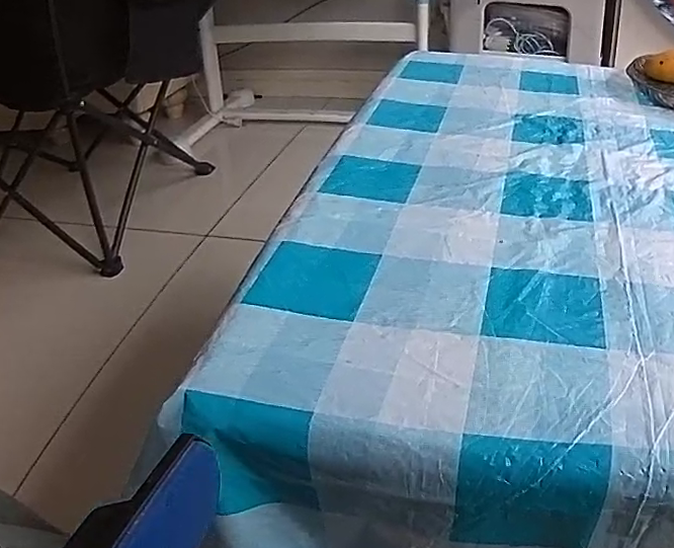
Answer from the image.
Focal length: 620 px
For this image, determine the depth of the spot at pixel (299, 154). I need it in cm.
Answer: 145.1 centimeters from the camera.
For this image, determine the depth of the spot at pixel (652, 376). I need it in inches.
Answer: The depth is 8.7 inches.
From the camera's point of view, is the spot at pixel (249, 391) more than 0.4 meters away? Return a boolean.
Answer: false
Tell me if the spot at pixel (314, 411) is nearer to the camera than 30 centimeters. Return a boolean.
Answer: true
